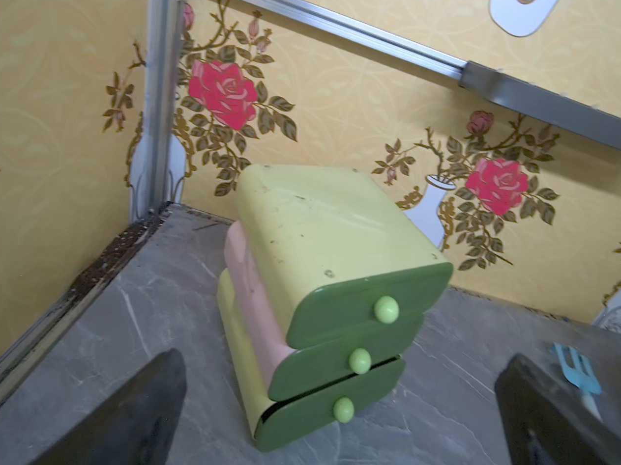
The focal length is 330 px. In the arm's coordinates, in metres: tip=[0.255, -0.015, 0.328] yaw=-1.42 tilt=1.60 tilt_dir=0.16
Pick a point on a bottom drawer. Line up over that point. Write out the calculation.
Bottom drawer: at (320, 415)
Where the gripper would land: below the image
Gap right in the image ~ 0.073 m
Gap up in the image ~ 0.171 m
Image right, in the arm's axes = (cos(yaw), sin(yaw)) = (cos(-1.42), sin(-1.42)) = (0.150, -0.989)
Image up, in the arm's axes = (-sin(yaw), cos(yaw)) = (0.989, 0.150)
Move = gap right * image right + gap up * image up = 0.073 * (0.150, -0.989) + 0.171 * (0.989, 0.150) = (0.180, -0.047) m
New position = tip + move = (0.255, -0.015) + (0.180, -0.047) = (0.435, -0.062) m
Length of the move = sqrt(0.180**2 + (-0.047)**2) = 0.186 m
Already lined up (within 0.02 m)? 0.186 >= 0.02, so no
